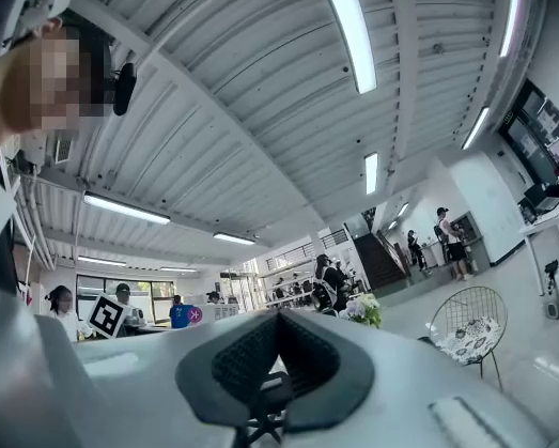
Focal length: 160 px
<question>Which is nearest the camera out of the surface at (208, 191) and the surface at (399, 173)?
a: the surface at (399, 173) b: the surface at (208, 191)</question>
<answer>b</answer>
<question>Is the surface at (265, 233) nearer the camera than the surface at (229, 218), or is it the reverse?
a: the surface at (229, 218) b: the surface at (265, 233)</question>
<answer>a</answer>
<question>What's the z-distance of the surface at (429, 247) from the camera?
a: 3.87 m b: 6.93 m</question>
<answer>a</answer>
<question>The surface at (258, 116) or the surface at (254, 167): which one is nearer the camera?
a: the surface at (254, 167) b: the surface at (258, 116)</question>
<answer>b</answer>
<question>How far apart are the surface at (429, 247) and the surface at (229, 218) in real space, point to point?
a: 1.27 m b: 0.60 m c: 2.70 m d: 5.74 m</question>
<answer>d</answer>
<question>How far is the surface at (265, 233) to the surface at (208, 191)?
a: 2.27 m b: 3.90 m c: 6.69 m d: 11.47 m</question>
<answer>a</answer>
